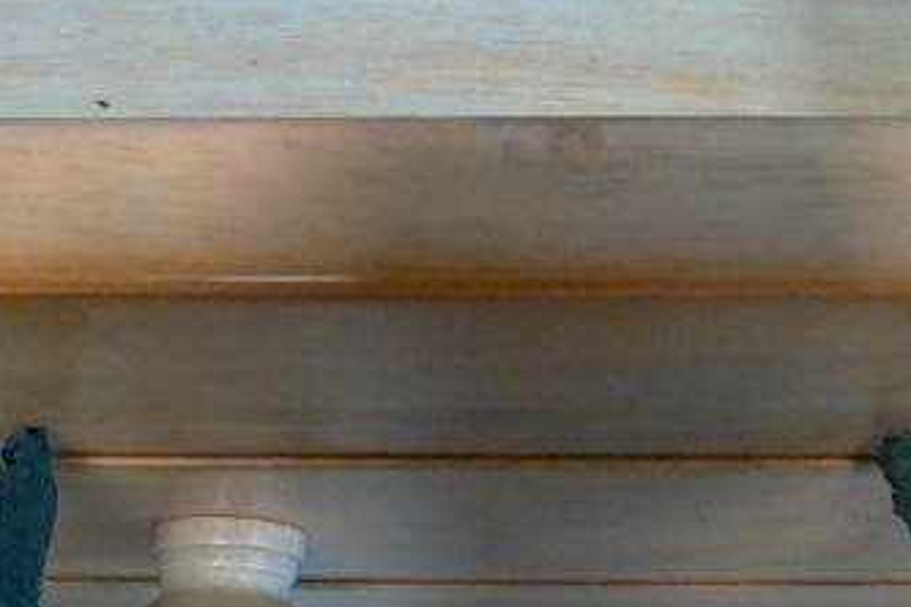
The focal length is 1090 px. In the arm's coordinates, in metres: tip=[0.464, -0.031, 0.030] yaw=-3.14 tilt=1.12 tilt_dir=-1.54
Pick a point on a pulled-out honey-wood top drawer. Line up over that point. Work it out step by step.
Pulled-out honey-wood top drawer: pixel (389, 211)
Where the gripper would land: (474, 451)
Offset right in the image: about -0.006 m
Offset up in the image: about 0.003 m
Image right, in the arm's axes = (cos(yaw), sin(yaw)) = (cos(-3.14), sin(-3.14)) = (-1.000, -0.002)
Image up, in the arm's axes = (-sin(yaw), cos(yaw)) = (0.002, -1.000)
Move = offset right * image right + offset up * image up = -0.006 * (-1.000, -0.002) + 0.003 * (0.002, -1.000) = (0.006, -0.003) m
Target = tip + move = (0.464, -0.031) + (0.006, -0.003) = (0.470, -0.034) m
Length of the move = sqrt(0.006^2 + (-0.003)^2) = 0.007 m
Lined up before moving (within 0.02 m)? 0.007 < 0.02, so yes
